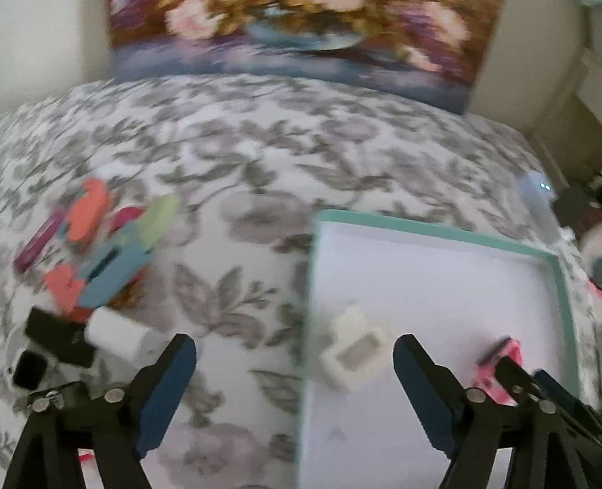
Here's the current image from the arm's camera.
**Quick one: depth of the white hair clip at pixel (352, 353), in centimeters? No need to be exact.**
16

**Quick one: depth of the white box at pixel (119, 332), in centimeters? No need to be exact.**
14

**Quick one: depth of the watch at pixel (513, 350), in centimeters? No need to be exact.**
18

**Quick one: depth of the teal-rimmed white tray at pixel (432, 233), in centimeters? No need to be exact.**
23

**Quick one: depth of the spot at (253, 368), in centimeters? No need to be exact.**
18

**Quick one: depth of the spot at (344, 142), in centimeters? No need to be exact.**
30

